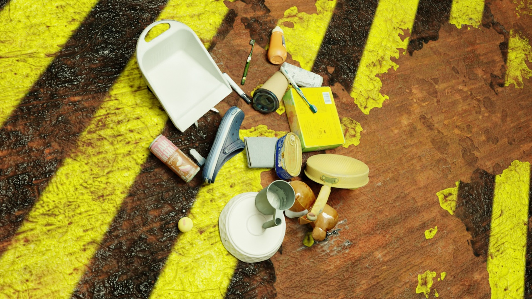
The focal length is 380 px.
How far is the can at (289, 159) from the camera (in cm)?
117.8
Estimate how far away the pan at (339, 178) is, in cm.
111.2
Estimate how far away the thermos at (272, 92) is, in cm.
124.2
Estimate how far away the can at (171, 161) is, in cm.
107.1
